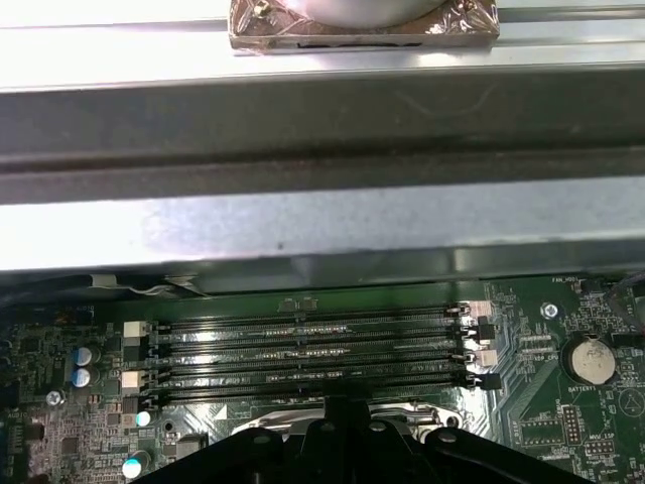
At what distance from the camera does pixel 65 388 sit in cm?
18.0

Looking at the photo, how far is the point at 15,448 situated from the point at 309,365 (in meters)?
0.14

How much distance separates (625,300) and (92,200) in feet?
0.76

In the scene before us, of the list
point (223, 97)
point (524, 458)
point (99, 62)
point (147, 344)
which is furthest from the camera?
point (99, 62)

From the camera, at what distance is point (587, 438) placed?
0.18 metres

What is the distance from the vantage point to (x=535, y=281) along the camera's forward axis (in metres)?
0.19

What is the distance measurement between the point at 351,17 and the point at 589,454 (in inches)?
9.94

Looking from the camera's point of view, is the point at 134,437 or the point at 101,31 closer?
the point at 134,437

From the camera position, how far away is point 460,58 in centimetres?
24.0

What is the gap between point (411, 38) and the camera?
0.24 m

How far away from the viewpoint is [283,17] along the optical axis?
0.762 feet

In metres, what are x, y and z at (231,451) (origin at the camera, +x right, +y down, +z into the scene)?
(-0.023, 0.052, 0.100)

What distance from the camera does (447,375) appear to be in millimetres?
182

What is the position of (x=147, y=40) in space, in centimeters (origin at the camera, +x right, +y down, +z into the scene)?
(-10.5, -12.3, 23.6)

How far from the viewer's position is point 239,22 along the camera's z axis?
0.756ft

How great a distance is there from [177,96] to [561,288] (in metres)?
0.20

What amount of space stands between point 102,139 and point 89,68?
239mm

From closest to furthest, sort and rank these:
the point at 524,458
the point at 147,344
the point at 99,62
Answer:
the point at 524,458 → the point at 147,344 → the point at 99,62

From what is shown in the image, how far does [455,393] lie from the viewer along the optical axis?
18.2cm

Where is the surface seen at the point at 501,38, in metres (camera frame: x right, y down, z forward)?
(0.110, -0.128, 0.242)

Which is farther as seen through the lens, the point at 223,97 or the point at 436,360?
the point at 436,360

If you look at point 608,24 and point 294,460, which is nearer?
point 294,460

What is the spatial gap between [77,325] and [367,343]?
13.6 cm
